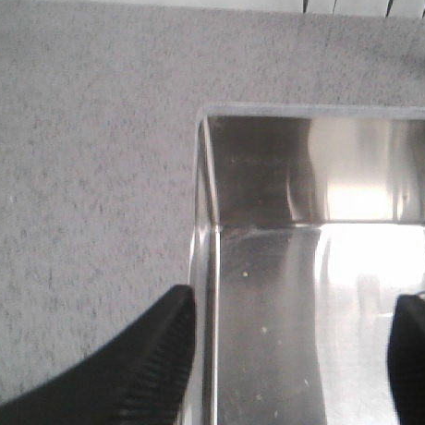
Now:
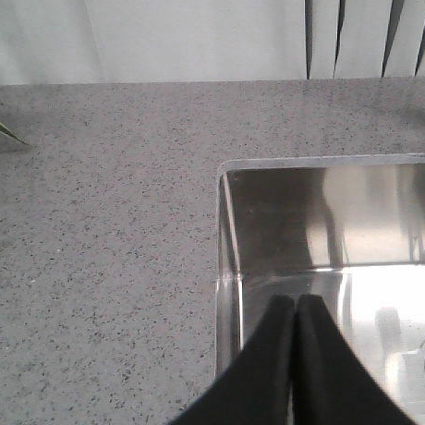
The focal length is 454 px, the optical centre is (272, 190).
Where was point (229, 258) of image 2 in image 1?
[207, 209]
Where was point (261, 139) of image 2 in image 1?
[248, 80]
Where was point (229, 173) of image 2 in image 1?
[210, 118]
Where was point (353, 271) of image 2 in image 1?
[334, 228]
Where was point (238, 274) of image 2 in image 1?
[216, 226]
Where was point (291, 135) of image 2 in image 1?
[281, 78]
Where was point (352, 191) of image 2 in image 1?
[344, 146]
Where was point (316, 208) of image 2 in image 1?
[302, 162]
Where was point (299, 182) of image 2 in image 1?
[287, 133]
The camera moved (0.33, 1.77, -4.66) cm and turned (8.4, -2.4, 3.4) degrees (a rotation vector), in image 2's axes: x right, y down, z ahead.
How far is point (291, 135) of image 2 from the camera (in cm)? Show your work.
Match in image 1: (281, 78)
Lens distortion: small
With the camera's turn undone = (281, 78) rotated by (-8.4, 2.4, -3.4) degrees = (295, 146)
Shift in y = 146 - 135 = 11 px
Pixels from centre = 146 - 190 = -44 px
Depth = (focal length * move down - pixels from centre * move ahead) / shift = (454 * 1.77 - (-44) * (-4.66)) / 11 = (803.58 - 205.04) / 11 = 598.54 / 11 = 54.4 cm
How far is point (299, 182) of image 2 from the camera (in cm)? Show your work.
Match in image 1: (287, 133)
Lens distortion: small
With the camera's turn undone = (287, 133) rotated by (-8.4, 2.4, -3.4) degrees = (304, 198)
Shift in y = 198 - 182 = 16 px
Pixels from centre = 198 - 190 = 8 px
Depth = (focal length * move down - pixels from centre * move ahead) / shift = (454 * 1.77 - 8 * (-4.66)) / 16 = (803.58 - (-37.28)) / 16 = 840.86 / 16 = 52.6 cm
